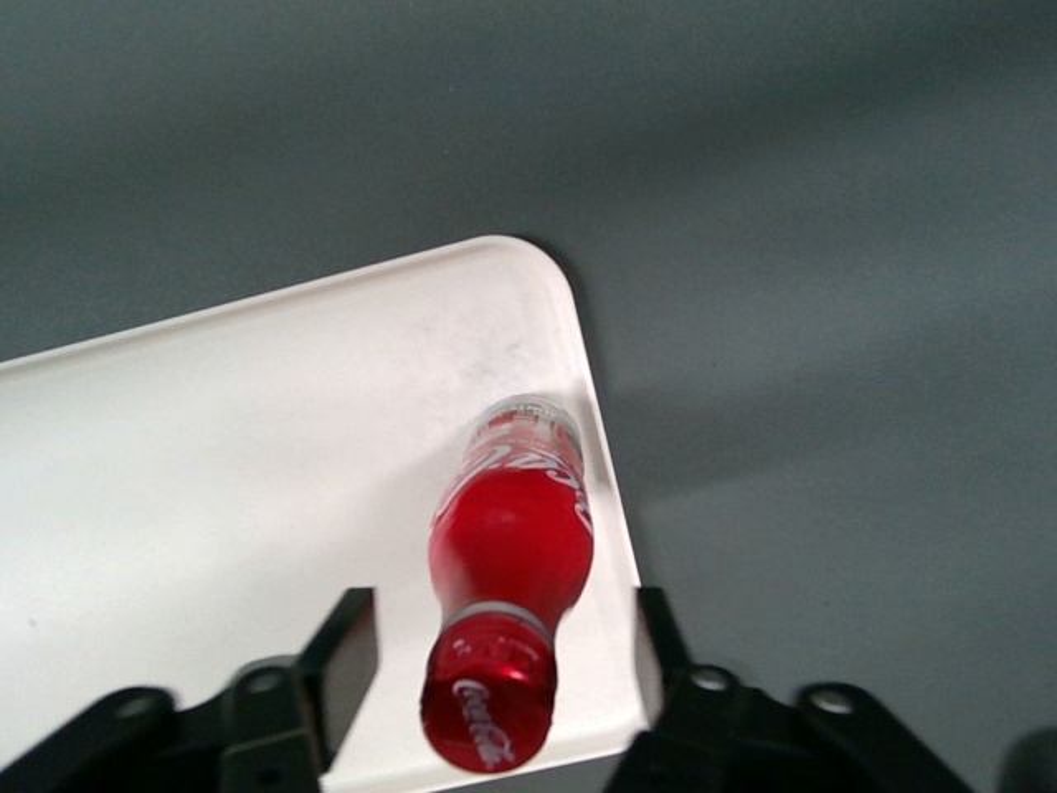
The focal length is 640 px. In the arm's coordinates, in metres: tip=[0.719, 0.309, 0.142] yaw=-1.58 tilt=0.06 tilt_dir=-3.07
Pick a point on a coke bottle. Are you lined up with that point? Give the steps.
Coke bottle: at (509, 547)
Where the gripper would land: (496, 615)
Offset right in the image ≈ 0.003 m
Offset up in the image ≈ 0.009 m
Image right, in the arm's axes = (cos(yaw), sin(yaw)) = (cos(-1.58), sin(-1.58)) = (-0.009, -1.000)
Image up, in the arm's axes = (-sin(yaw), cos(yaw)) = (1.000, -0.009)
Move = offset right × image right + offset up × image up = 0.003 × (-0.009, -1.000) + 0.009 × (1.000, -0.009) = (0.009, -0.003) m
Target = tip + move = (0.719, 0.309) + (0.009, -0.003) = (0.728, 0.306) m
Distance to move = √(0.009² + (-0.003)²) = 0.009 m
Lined up (within 0.02 m)? 0.009 < 0.02, so yes
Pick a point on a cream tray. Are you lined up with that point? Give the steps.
Cream tray: at (250, 465)
Where the gripper would land: (496, 615)
Offset right in the image ≈ -0.126 m
Offset up in the image ≈ -0.003 m
Image right, in the arm's axes = (cos(yaw), sin(yaw)) = (cos(-1.58), sin(-1.58)) = (-0.009, -1.000)
Image up, in the arm's axes = (-sin(yaw), cos(yaw)) = (1.000, -0.009)
Move = offset right × image right + offset up × image up = -0.126 × (-0.009, -1.000) + (-0.003) × (1.000, -0.009) = (-0.002, 0.126) m
Target = tip + move = (0.719, 0.309) + (-0.002, 0.126) = (0.717, 0.435) m
Distance to move = √((-0.002)² + 0.126²) = 0.126 m
Lined up (within 0.02 m)? 0.126 ≥ 0.02, so no
